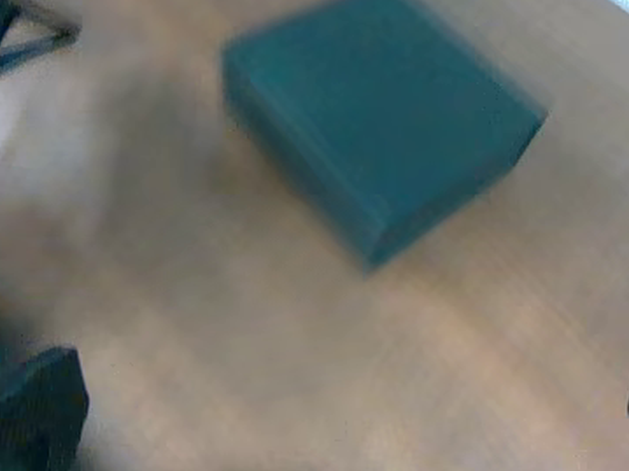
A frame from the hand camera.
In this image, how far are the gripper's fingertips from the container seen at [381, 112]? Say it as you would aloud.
three hundred forty-seven millimetres
